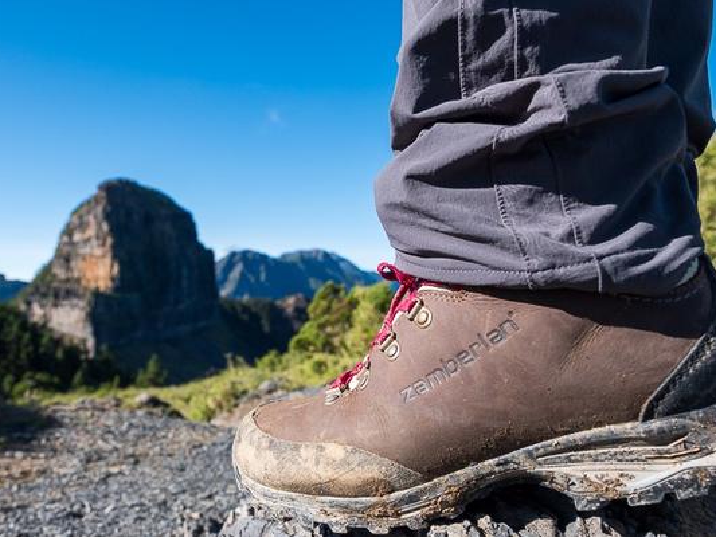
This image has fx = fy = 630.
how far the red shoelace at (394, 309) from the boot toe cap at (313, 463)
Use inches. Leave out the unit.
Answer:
3.9
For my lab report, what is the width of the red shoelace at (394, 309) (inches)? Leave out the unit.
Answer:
0.2
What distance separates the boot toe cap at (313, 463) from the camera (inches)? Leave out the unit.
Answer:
14.0
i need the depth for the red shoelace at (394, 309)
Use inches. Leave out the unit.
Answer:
14.6
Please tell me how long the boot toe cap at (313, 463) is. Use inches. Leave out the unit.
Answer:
4.3
